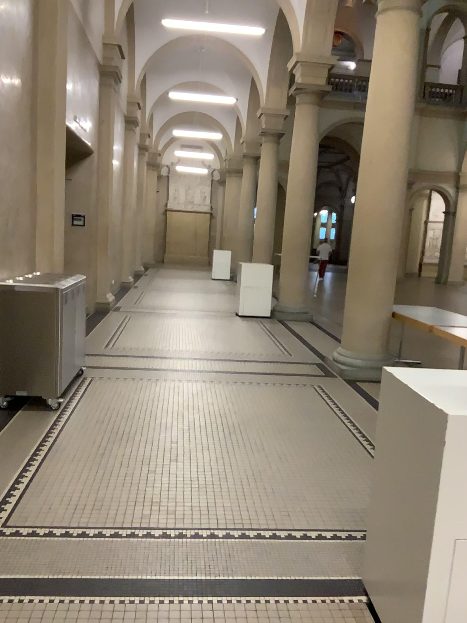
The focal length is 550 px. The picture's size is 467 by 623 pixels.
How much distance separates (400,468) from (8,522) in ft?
6.38

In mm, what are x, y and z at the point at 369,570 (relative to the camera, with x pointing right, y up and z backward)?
(567, -1081, -2287)

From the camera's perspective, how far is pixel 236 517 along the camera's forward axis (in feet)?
9.59

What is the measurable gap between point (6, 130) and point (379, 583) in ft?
13.8

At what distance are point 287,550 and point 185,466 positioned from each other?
3.52 feet

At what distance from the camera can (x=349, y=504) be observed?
10.3ft

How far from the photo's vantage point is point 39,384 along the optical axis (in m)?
4.40

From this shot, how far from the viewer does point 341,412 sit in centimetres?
479

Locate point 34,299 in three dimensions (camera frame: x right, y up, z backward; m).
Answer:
(-1.55, 0.09, -4.26)

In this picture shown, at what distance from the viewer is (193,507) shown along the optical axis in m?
3.00

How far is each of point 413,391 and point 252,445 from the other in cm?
216

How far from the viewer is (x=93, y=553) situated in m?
2.51

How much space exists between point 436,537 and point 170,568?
1.23 m

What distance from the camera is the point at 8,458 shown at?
11.4ft

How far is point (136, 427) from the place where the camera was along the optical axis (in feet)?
13.6

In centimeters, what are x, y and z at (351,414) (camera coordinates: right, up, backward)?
(101, -89, -472)

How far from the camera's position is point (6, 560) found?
242cm

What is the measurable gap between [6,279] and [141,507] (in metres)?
2.60
